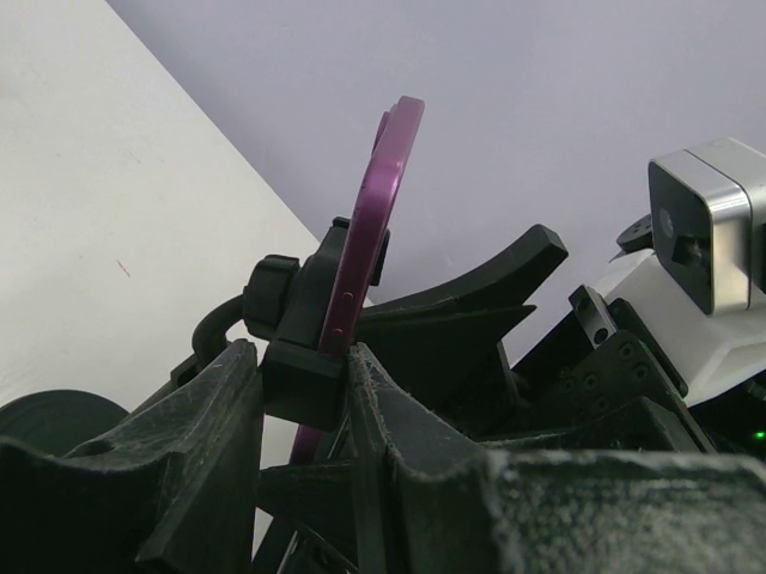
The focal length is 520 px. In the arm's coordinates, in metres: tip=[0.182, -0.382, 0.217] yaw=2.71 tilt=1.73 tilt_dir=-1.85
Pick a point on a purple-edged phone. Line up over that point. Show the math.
Purple-edged phone: at (401, 120)
Where the gripper would land: (305, 350)
Offset right in the picture ≈ -0.022 m (measured in the arm's xy plane; from this camera angle, the point appears right of the landing spot)
Offset up in the picture ≈ 0.025 m
Picture right, in the arm's axes = (cos(yaw), sin(yaw)) = (cos(2.71), sin(2.71)) = (-0.908, 0.418)
Picture up, in the arm's axes = (-sin(yaw), cos(yaw)) = (-0.418, -0.908)
Move = offset right × picture right + offset up × picture up = -0.022 × (-0.908, 0.418) + 0.025 × (-0.418, -0.908) = (0.010, -0.032) m
New position = tip + move = (0.182, -0.382) + (0.010, -0.032) = (0.192, -0.414) m
Distance to move = √(0.010² + (-0.032)²) = 0.034 m
Already lined up (within 0.02 m)? 0.034 ≥ 0.02, so no
